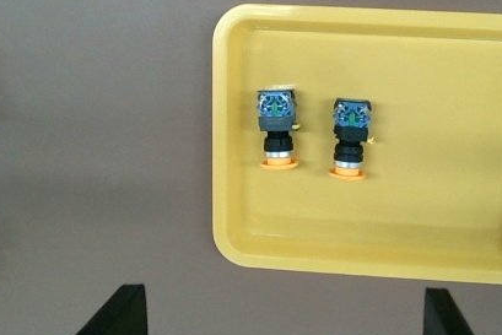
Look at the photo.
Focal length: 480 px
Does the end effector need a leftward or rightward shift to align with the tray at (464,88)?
Right
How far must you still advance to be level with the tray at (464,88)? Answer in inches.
Roughly 12.4 inches
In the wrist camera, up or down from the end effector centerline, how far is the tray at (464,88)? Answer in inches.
Up by 2.4 inches
